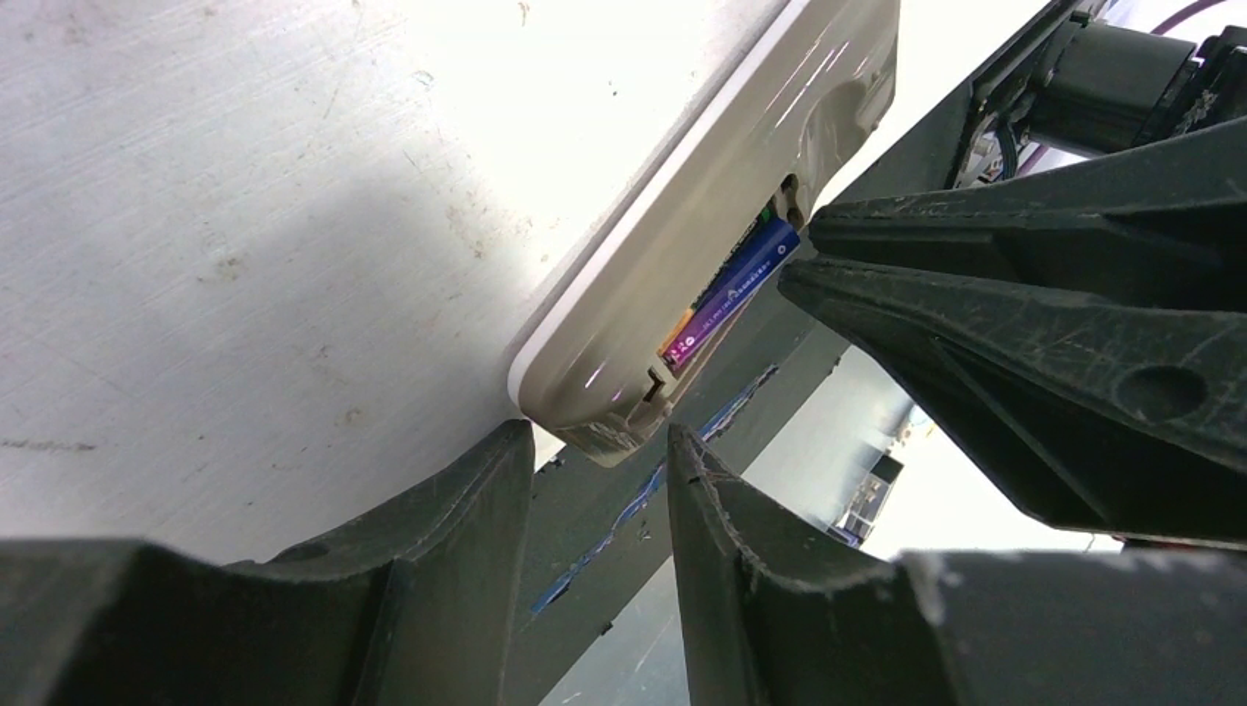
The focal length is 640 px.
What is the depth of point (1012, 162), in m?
0.36
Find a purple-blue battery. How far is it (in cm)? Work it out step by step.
Location: (772, 243)
Edges: (664, 358), (789, 225)
Size in the image = sqrt((789 - 664)^2 + (358 - 225)^2) = 183 px
Real size: about 4.2 cm
Distance = focal length * real size / size in the image = 640 * 4.2 / 183 = 14.7 cm
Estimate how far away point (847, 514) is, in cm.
74.7
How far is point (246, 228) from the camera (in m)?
0.08
